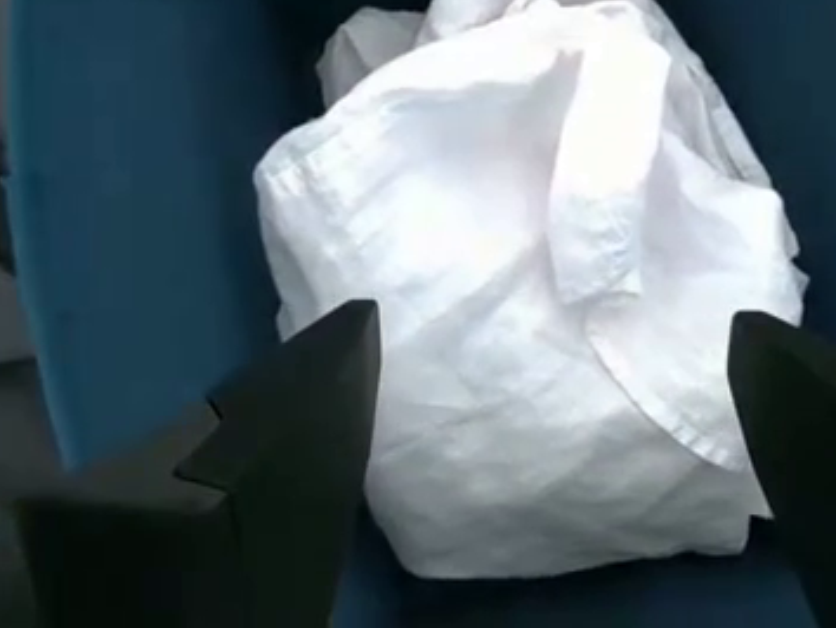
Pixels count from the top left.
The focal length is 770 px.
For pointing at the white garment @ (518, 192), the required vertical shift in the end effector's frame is down.
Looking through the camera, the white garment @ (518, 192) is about 28.9 centimetres away.
